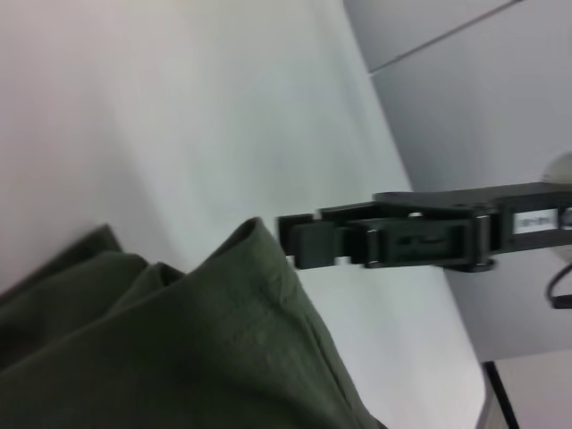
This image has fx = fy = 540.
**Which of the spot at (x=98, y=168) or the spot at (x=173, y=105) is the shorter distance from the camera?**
the spot at (x=98, y=168)

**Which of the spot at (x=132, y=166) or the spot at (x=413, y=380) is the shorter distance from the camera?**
the spot at (x=132, y=166)

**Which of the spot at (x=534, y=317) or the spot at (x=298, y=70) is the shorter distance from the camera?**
the spot at (x=298, y=70)

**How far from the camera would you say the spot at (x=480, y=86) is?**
about 57.4 cm

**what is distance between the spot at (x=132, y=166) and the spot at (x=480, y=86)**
about 42.1 cm

